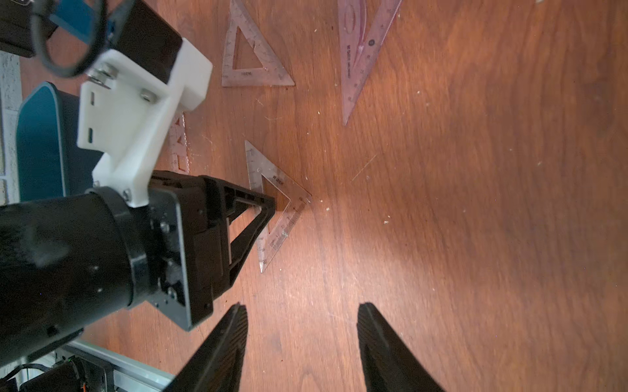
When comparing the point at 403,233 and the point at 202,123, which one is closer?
the point at 403,233

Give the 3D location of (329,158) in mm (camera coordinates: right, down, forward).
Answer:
(19, -26, 173)

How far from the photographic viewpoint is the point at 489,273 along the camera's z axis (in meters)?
0.132

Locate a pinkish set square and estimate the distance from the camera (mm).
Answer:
(254, 73), 203 mm

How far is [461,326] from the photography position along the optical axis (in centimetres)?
13.9

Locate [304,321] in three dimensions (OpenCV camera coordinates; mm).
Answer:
(-1, 102, 187)

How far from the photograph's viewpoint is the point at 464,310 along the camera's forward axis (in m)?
0.138

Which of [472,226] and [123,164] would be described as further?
[472,226]

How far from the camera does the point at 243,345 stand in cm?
9.5

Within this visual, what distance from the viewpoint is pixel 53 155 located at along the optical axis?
0.351 m

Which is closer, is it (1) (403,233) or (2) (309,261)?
(1) (403,233)

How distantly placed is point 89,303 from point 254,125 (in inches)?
6.22

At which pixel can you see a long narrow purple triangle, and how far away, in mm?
(360, 60), 161 mm

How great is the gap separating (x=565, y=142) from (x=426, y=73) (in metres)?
0.080

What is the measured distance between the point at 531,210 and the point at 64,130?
0.434 m

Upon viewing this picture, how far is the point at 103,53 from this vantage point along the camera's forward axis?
100mm

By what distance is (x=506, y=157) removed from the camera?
126mm

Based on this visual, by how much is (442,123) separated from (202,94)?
0.148m

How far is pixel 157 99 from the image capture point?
116 mm
